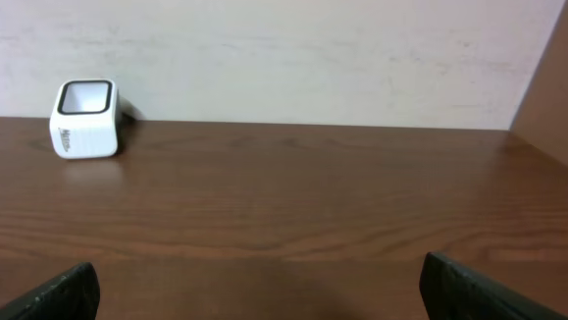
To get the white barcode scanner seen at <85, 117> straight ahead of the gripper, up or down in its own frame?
down
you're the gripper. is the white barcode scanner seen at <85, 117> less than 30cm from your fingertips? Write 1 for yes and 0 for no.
0
